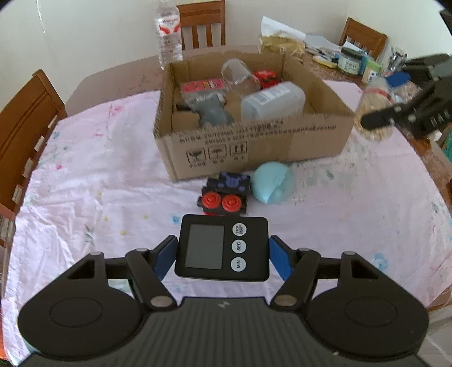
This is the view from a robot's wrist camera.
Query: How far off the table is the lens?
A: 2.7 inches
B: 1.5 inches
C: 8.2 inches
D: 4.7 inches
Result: C: 8.2 inches
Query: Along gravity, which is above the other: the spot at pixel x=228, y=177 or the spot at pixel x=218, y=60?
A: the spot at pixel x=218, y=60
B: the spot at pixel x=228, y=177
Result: A: the spot at pixel x=218, y=60
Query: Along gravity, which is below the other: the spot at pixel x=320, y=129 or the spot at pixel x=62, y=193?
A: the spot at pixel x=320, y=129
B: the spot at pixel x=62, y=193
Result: B: the spot at pixel x=62, y=193
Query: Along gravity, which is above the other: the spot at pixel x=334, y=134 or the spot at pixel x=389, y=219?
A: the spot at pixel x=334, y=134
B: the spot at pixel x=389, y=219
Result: A: the spot at pixel x=334, y=134
